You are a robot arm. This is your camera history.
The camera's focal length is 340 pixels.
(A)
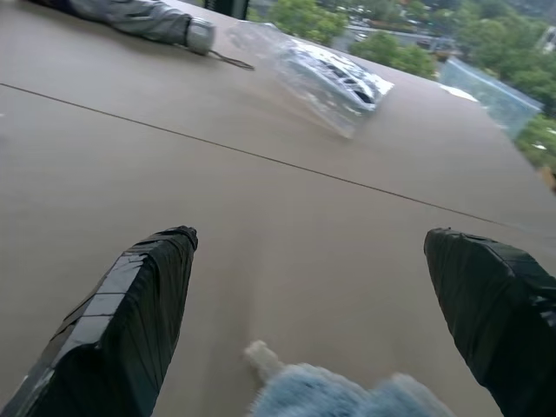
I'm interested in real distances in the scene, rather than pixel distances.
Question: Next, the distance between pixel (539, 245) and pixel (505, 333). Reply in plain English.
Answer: As the crow flies, pixel (539, 245) to pixel (505, 333) is 31.5 cm.

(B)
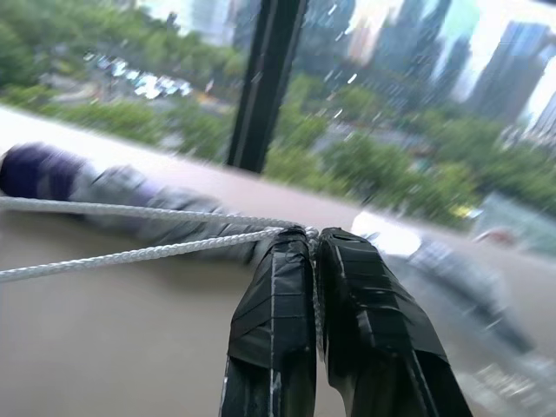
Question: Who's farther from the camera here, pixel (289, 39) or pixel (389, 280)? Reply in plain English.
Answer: Comparing pixel (389, 280) and pixel (289, 39), the more distant object is pixel (289, 39).

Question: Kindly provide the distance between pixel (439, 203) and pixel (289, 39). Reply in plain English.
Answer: The vector from pixel (439, 203) to pixel (289, 39) has a length of 63.7 cm.

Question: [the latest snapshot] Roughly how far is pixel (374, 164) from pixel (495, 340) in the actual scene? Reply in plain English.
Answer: Measured point to point, pixel (374, 164) and pixel (495, 340) are 75.7 cm apart.

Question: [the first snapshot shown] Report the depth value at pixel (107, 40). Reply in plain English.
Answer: From where the picture was taken, pixel (107, 40) is about 40.4 cm away.

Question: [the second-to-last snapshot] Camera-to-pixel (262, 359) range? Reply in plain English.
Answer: The range from the camera to pixel (262, 359) is 15.4 cm.

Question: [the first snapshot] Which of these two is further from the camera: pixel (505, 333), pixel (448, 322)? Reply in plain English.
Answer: Out of pixel (505, 333) and pixel (448, 322), the one further from the camera is pixel (448, 322).

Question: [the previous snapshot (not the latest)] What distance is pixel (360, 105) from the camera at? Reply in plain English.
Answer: Relative to the camera, pixel (360, 105) sits at a depth of 43.0 cm.

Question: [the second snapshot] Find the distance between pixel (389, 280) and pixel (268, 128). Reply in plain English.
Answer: Taking depth into account, pixel (389, 280) and pixel (268, 128) are 74.8 cm apart.

